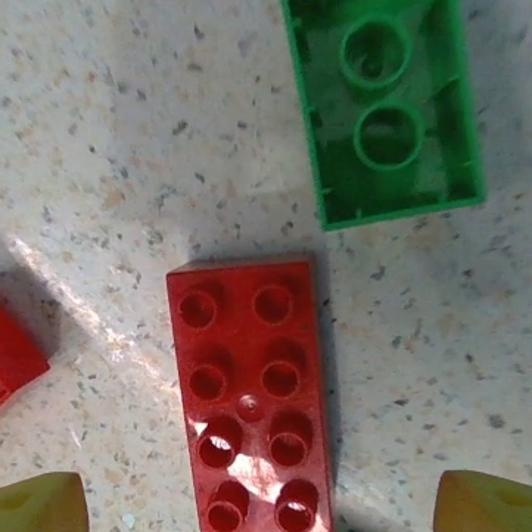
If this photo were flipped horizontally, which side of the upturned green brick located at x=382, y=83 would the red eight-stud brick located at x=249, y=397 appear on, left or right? right
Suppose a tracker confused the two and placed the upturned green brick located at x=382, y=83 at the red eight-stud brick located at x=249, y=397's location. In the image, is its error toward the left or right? left
